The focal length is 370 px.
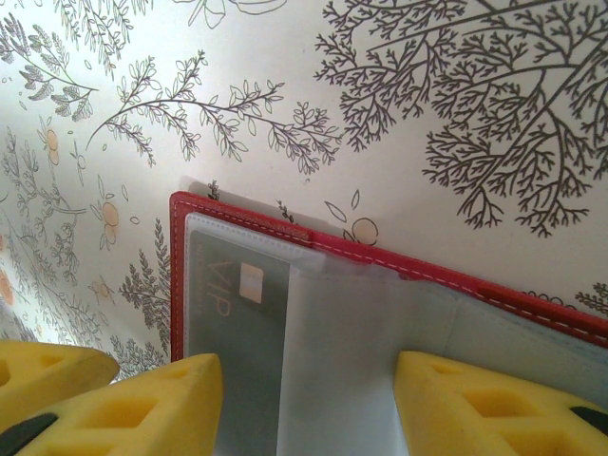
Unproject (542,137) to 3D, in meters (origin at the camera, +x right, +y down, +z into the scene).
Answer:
(0.045, -0.017, 0.069)

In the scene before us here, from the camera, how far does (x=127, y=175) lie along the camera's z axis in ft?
0.50

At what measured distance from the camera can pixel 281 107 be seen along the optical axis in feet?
0.33

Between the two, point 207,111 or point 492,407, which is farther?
point 207,111

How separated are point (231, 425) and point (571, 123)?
13.4cm

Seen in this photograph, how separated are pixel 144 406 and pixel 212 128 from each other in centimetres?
8.2

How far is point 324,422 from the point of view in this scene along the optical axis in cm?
9.3

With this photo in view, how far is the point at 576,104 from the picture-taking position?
0.07 m

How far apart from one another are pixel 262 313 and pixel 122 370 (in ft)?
0.42

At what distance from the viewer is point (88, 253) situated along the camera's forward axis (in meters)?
0.19

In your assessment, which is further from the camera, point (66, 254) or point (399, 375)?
point (66, 254)

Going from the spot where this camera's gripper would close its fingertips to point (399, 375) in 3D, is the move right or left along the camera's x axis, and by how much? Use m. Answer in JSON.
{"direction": "right", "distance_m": 0.022}

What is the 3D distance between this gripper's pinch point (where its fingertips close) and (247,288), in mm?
31

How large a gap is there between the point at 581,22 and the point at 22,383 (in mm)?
154

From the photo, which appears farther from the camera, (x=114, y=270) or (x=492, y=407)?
(x=114, y=270)

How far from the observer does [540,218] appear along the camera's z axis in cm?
7.2

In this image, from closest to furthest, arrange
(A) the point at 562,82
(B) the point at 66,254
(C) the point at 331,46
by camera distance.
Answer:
(A) the point at 562,82 < (C) the point at 331,46 < (B) the point at 66,254

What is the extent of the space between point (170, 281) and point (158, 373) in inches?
2.95

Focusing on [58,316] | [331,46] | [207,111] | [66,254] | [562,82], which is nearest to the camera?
[562,82]

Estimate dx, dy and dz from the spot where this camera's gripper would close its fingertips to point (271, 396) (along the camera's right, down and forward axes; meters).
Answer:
(-0.012, 0.016, 0.019)

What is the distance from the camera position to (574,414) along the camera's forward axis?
61 millimetres

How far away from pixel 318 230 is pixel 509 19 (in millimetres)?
63

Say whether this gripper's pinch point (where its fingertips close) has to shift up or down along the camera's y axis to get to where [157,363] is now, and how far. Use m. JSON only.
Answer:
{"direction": "down", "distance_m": 0.027}

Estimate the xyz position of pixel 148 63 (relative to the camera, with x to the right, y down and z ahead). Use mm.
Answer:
(-56, -58, 130)

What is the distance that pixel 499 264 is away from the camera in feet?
0.26

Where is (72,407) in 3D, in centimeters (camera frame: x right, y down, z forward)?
(-4.2, 3.2, 6.6)

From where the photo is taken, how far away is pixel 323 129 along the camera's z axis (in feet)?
0.31
